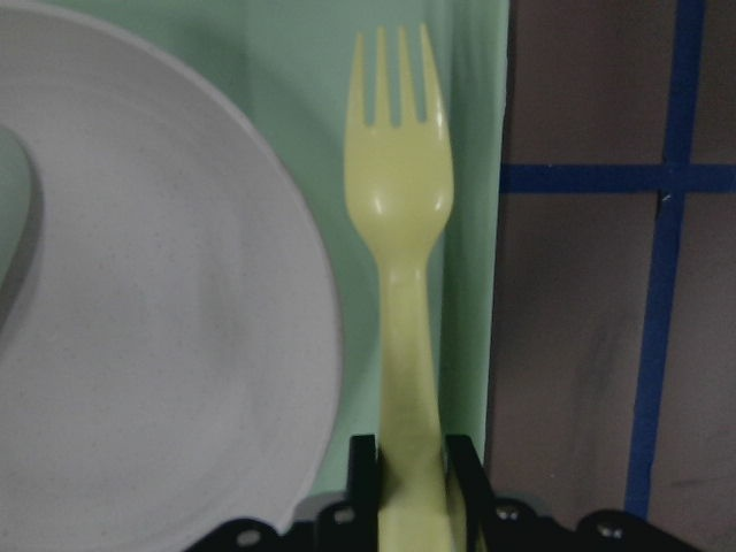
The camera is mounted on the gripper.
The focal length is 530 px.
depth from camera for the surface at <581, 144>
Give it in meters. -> ~0.184 meters
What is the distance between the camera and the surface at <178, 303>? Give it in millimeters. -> ~182 millimeters
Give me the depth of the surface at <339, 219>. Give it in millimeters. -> ~183 millimeters
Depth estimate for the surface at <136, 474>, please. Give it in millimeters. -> ~192 millimeters
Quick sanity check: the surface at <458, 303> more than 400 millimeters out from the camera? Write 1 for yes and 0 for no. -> 0
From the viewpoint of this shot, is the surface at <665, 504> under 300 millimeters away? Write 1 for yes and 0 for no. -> 1
